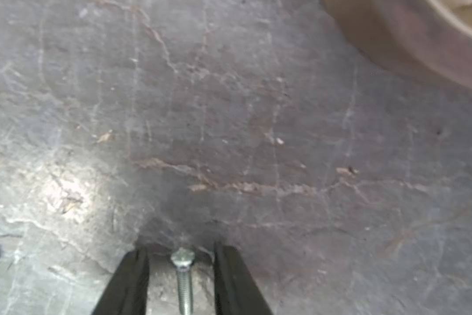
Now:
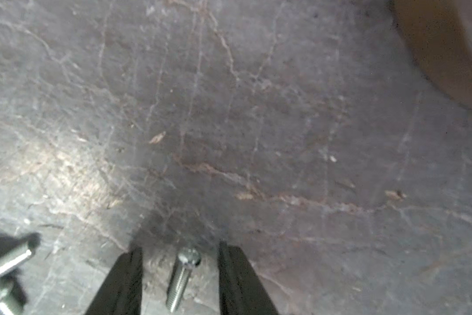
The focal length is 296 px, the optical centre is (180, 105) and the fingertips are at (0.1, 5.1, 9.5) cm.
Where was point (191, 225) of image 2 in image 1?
[148, 222]
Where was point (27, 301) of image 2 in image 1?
out of view
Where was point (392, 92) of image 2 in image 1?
[328, 69]
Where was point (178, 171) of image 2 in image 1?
[129, 168]
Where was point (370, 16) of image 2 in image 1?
out of view
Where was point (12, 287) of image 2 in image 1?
out of view
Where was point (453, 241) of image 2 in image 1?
[412, 213]
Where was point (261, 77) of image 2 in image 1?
[199, 67]
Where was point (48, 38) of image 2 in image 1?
out of view
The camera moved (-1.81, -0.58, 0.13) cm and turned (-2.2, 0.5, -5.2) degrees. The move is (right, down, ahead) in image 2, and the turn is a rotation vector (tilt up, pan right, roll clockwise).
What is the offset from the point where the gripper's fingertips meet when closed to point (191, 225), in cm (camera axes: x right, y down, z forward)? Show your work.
In image 1: (148, 222)
Lens distortion: small
Corrected for the turn = (148, 222) rotated by (2.2, -0.5, 5.2) degrees = (136, 206)
Disparity in x = 136 - 191 = -55 px
Pixels from centre = 136 - 180 = -44 px
Depth = (focal length * move right - pixels from centre * move ahead) / disparity = (296 * (-1.81) - (-44) * 0.13) / (-55) = (-535.76 - (-5.72)) / (-55) = -530.04 / (-55) = 9.6 cm
Right of the camera ~ 0.4 cm
Down from the camera ~ 3.7 cm
From the fingertips = (right, down, depth) - fingertips = (0.4, 3.7, 9.6) - (0.1, 5.1, 9.5) = (0.3, -1.4, 0.1) cm
Is that point where the fingertips would close? maybe
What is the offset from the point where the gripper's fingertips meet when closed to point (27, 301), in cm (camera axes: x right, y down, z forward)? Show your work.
In image 1: out of view, so can't triangulate
Depth ~ 10.3 cm
Right of the camera ~ -5.4 cm
Down from the camera ~ 6.4 cm
From the fingertips = (right, down, depth) - fingertips = (-5.4, 6.4, 10.3) - (0.1, 5.1, 9.5) = (-5.5, 1.3, 0.8) cm
Is that point where the fingertips would close? no
